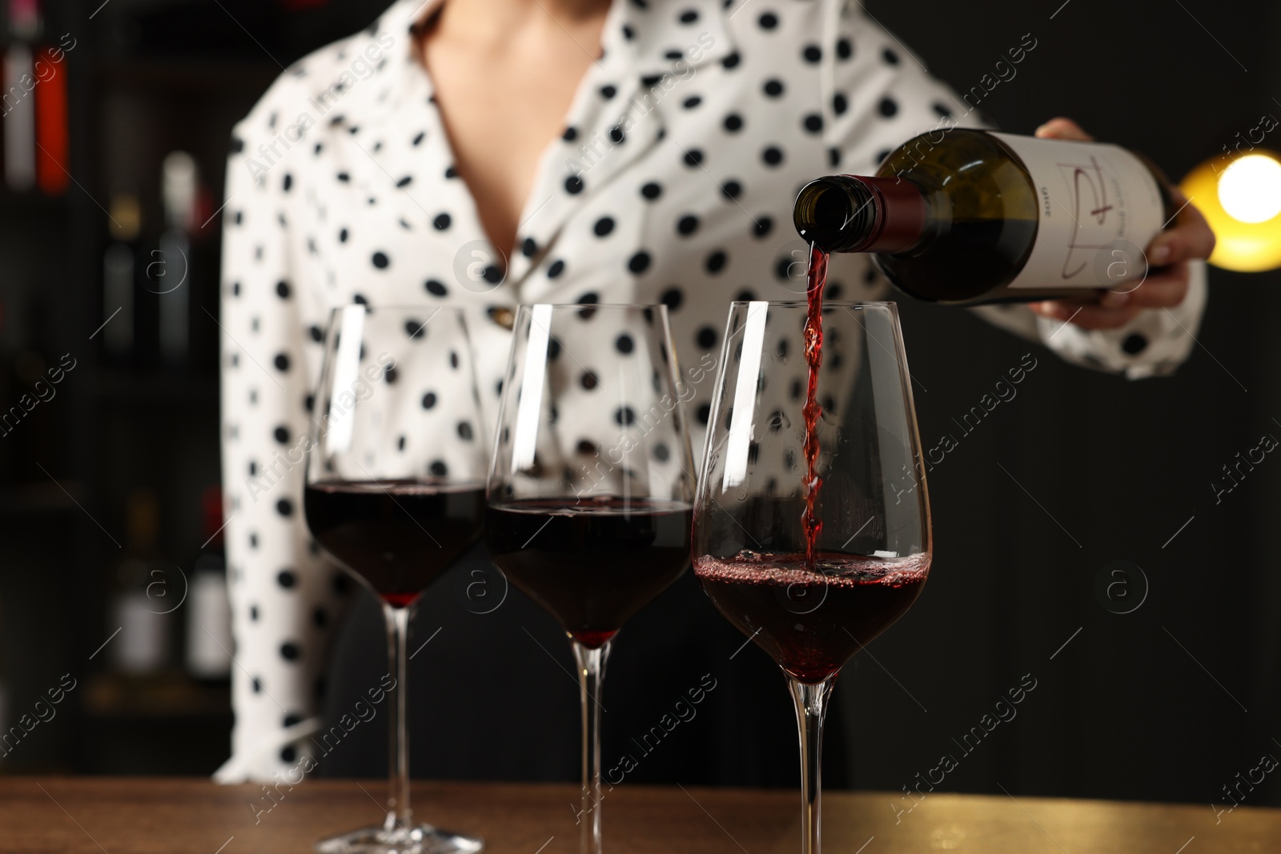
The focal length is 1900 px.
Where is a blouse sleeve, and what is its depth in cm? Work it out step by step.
Pixel: (272, 463)
Edge pixels: (272, 89), (277, 770)
Apparent span = √((277 - 272)² + (770 - 89)²) = 681 px
Real span ≈ 46.9 cm
Depth = focal length × real span / apparent span = 1900 × 46.9 / 681 = 130.9 cm
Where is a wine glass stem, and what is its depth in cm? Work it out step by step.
Pixel: (396, 721)
Edge pixels: (396, 608), (401, 828)
Apparent span = √((401 - 396)² + (828 - 608)²) = 220 px
Real span ≈ 10.9 cm
Depth = focal length × real span / apparent span = 1900 × 10.9 / 220 = 94.1 cm
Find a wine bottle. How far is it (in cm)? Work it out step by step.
Pixel: (993, 217)
Edge pixels: (793, 217), (1170, 217)
Apparent span = 1170 - 793 = 377 px
Real span ≈ 20.2 cm
Depth = focal length × real span / apparent span = 1900 × 20.2 / 377 = 101.8 cm
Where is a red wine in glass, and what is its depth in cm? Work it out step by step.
Pixel: (813, 602)
Edge pixels: (712, 602), (913, 602)
Apparent span = 913 - 712 = 201 px
Real span ≈ 8.4 cm
Depth = focal length × real span / apparent span = 1900 × 8.4 / 201 = 79.4 cm
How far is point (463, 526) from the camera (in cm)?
95.2
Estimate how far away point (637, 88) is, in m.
1.318
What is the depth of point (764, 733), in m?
1.213
